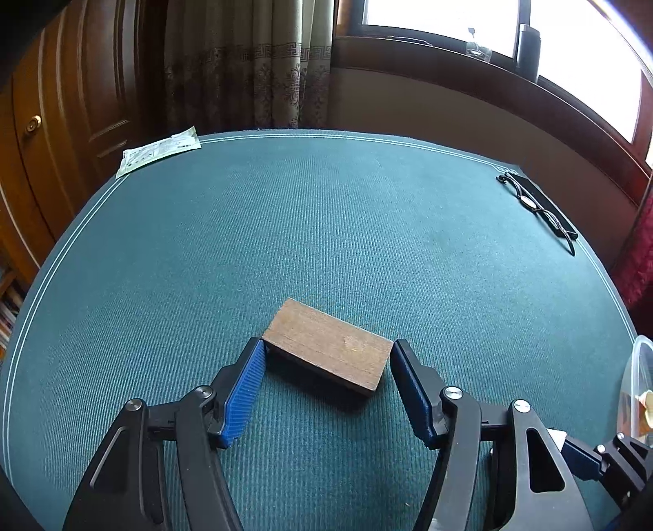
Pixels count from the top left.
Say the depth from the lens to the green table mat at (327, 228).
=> ~19.7 centimeters
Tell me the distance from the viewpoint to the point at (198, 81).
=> ~56.0 centimeters
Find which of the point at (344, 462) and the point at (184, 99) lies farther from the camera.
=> The point at (184, 99)
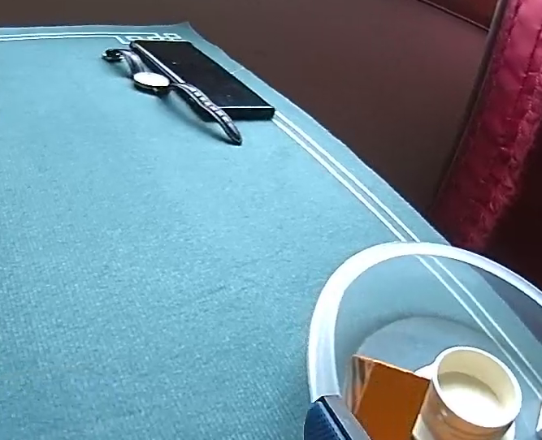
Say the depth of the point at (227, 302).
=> ~24.7 centimeters
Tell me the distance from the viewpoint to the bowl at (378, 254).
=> ~26.4 centimeters
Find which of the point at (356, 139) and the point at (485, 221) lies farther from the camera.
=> The point at (356, 139)
